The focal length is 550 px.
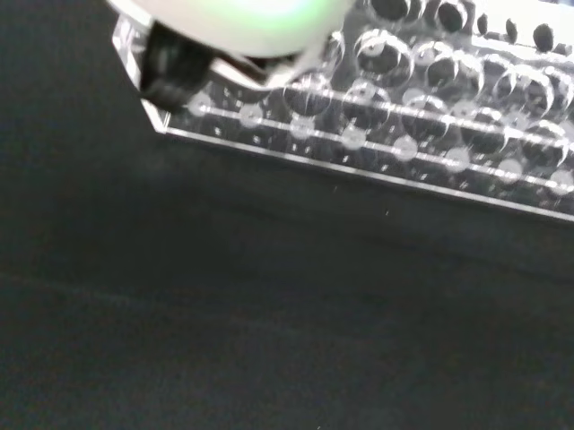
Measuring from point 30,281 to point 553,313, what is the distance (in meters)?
0.225

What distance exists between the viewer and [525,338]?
23.9 cm

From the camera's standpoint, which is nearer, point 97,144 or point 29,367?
point 29,367

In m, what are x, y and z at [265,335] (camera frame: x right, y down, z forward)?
(-0.010, 0.051, 0.232)

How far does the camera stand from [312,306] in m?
0.236

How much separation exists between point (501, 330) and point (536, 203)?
0.060 metres

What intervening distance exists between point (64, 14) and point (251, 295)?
0.532ft

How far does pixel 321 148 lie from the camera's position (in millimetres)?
251

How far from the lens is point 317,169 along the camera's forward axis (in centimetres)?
25.2

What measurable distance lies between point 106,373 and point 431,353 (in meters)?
0.136

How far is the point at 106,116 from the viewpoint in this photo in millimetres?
253

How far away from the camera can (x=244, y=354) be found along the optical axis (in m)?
0.230

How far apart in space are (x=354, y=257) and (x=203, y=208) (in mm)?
71

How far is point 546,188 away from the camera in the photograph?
0.827 ft

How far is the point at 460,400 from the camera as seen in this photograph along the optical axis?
230 mm

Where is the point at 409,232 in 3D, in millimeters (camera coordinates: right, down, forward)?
(54, 8, 247)

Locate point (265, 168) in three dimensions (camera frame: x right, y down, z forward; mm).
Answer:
(-11, -22, 251)

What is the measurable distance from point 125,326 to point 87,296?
0.021 meters

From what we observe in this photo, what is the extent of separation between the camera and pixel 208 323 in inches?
9.14

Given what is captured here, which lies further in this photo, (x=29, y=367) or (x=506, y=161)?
(x=506, y=161)
